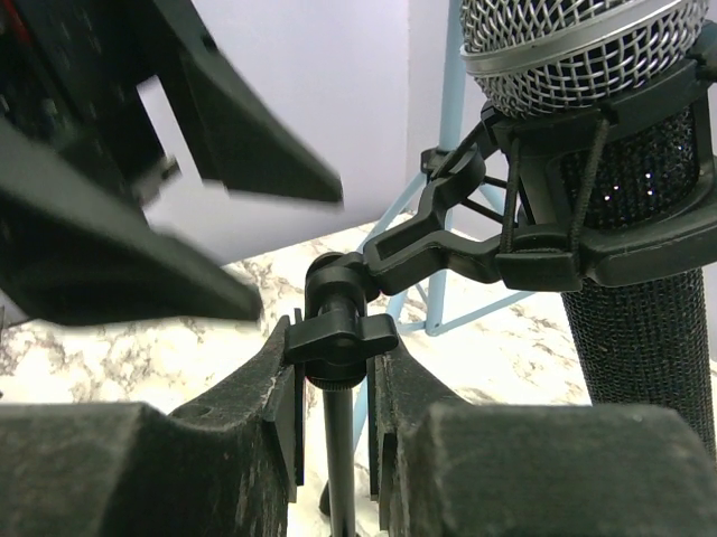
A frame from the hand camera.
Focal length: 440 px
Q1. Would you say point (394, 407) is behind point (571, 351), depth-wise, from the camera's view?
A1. no

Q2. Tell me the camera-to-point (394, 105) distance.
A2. Point (394, 105) has a depth from the camera of 86.2 centimetres.

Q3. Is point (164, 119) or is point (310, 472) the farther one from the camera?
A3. Seen from the camera, of point (164, 119) and point (310, 472) the further one is point (164, 119).

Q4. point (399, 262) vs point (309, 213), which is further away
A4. Ranking point (399, 262) and point (309, 213) by depth, the farther comes out as point (309, 213).

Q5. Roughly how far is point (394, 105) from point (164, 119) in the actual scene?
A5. The real-world distance between point (394, 105) and point (164, 119) is approximately 43.1 centimetres.

